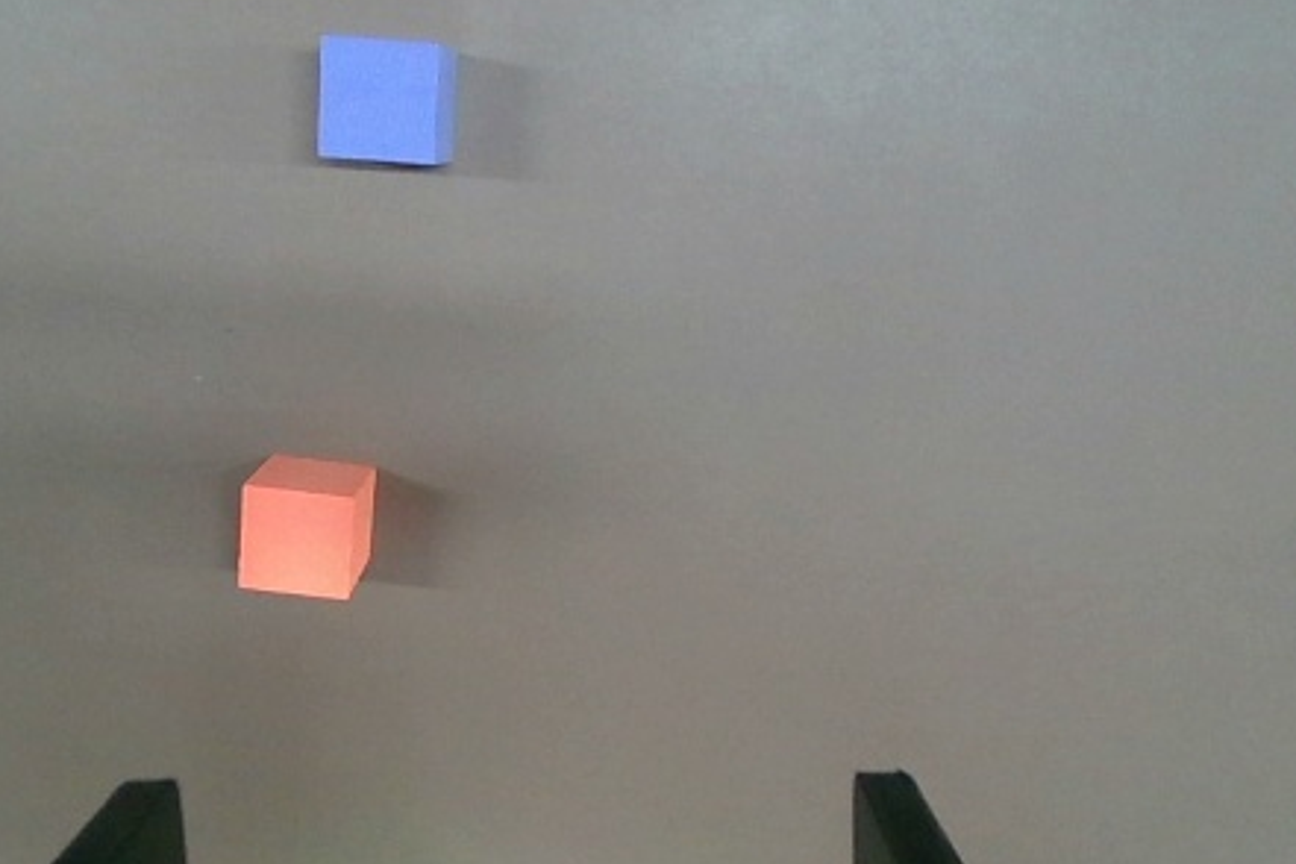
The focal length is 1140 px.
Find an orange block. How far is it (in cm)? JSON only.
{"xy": [304, 506], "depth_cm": 62.4}
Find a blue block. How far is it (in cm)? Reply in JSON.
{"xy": [389, 89], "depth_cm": 57.3}
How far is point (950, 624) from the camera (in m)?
0.687
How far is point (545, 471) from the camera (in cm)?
67.6
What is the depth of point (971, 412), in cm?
65.8
